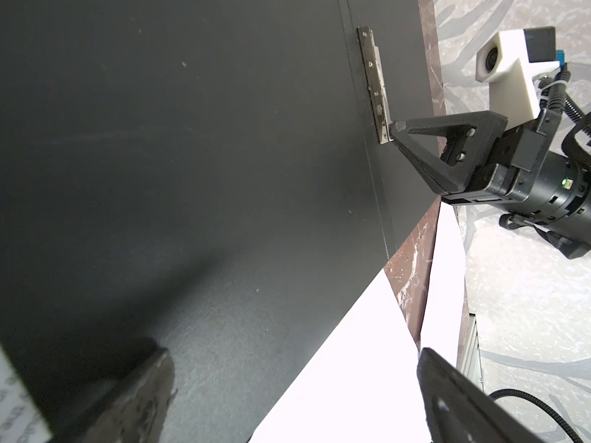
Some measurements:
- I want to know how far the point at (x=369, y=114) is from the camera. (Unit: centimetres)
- 23.5 cm
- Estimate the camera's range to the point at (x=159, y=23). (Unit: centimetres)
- 9.9 cm
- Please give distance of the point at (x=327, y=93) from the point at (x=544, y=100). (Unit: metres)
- 0.181 m
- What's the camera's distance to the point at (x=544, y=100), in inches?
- 8.1 in
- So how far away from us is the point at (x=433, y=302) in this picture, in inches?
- 14.2 in
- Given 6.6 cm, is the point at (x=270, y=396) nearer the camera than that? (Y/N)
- N
